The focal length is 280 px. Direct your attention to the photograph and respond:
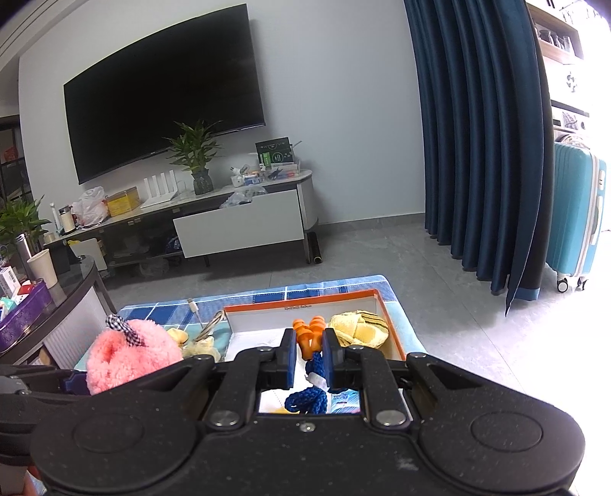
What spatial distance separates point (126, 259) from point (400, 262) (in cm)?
141.7

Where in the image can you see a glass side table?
[69,282]

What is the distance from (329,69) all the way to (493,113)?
89.3 centimetres

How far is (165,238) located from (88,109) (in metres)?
1.008

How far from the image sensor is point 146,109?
1173 mm

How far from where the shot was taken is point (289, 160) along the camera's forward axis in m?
1.361

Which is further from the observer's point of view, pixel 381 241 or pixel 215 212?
pixel 381 241

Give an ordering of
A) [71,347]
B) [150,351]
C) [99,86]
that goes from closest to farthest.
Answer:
1. [150,351]
2. [71,347]
3. [99,86]

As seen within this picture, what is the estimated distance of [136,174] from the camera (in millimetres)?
1381

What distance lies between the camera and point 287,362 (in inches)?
3.70

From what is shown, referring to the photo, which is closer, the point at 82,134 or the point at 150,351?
the point at 150,351

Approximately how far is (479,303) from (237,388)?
41.31 inches

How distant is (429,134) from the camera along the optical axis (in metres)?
1.162

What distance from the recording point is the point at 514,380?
1.883ft

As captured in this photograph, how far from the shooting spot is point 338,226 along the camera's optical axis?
1625mm

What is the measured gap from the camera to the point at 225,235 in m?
1.189

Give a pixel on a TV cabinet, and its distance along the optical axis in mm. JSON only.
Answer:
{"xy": [244, 221], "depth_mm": 1166}

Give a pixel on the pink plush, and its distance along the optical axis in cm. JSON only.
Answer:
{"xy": [130, 355], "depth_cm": 14.4}

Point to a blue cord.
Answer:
(307,400)

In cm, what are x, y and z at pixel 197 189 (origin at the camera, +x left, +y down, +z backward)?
(54.2, -39.5, -129.3)

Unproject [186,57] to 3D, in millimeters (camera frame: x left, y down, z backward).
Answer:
(624, -1101, -1066)
